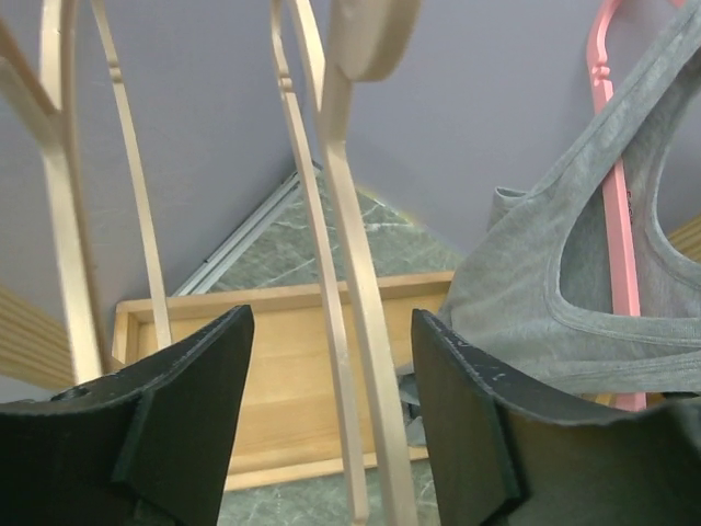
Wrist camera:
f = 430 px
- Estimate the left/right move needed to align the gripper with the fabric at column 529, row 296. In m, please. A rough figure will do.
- 0.15 m right, approximately.
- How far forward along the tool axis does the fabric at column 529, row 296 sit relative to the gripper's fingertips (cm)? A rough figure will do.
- Around 13 cm to go.
